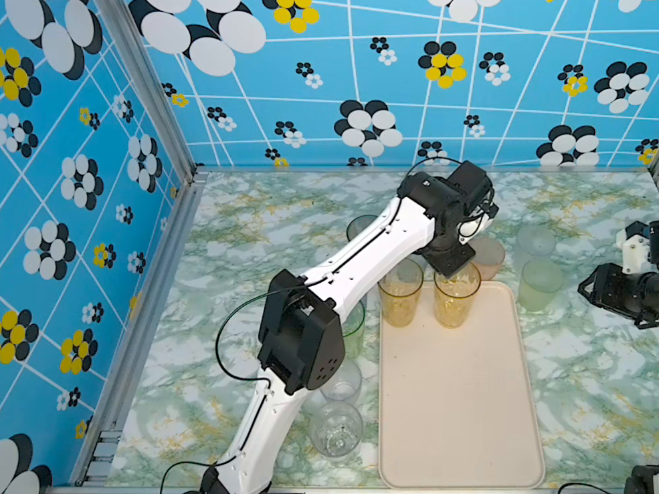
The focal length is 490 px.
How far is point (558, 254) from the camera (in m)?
1.071
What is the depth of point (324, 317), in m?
0.525
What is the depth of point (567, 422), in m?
0.847
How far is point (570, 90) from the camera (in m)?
1.099
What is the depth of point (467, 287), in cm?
93.3
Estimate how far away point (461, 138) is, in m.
1.216
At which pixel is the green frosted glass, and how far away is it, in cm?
(535, 295), 99.2 cm
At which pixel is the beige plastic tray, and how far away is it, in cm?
(453, 408), 84.9 cm
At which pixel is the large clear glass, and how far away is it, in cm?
(336, 428), 83.8 cm
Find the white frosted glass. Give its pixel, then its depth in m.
(534, 241), 1.031 m
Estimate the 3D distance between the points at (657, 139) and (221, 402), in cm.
112.8
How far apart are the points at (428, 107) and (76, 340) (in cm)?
83.4
